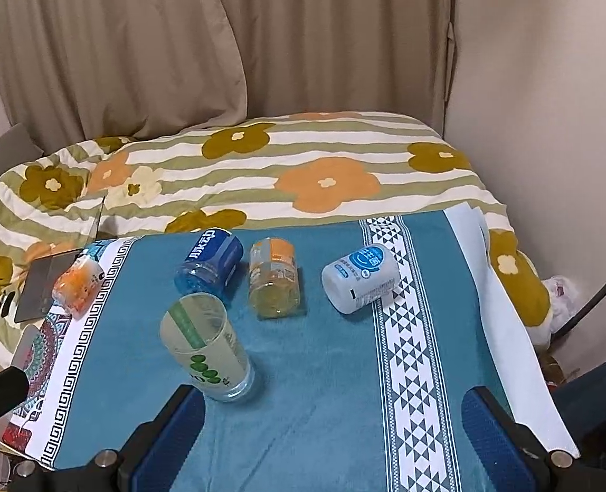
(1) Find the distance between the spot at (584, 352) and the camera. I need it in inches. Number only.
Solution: 22.4
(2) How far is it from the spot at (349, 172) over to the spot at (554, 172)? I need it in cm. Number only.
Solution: 60.2
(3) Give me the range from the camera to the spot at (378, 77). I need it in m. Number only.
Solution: 1.329
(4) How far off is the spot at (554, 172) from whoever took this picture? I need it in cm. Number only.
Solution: 67.9
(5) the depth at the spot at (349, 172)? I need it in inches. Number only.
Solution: 37.1
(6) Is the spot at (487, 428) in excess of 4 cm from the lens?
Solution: Yes.
